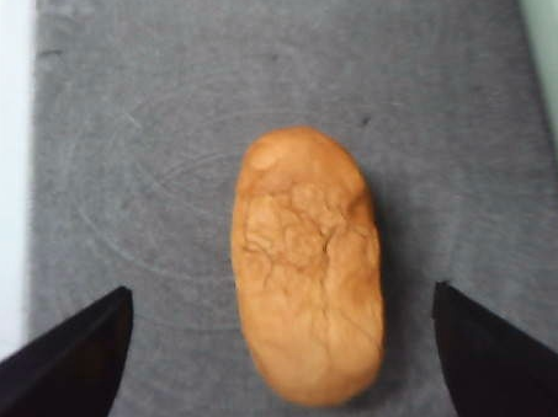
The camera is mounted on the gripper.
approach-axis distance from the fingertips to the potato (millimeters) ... 58
